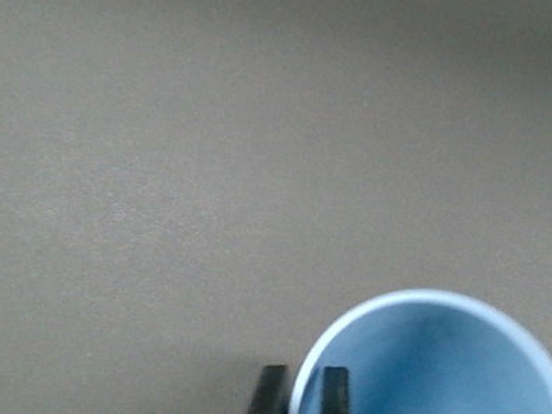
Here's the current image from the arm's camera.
depth to the spot at pixel (192, 31)	0.326 m
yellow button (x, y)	not in this picture
cup pixel	(463, 386)
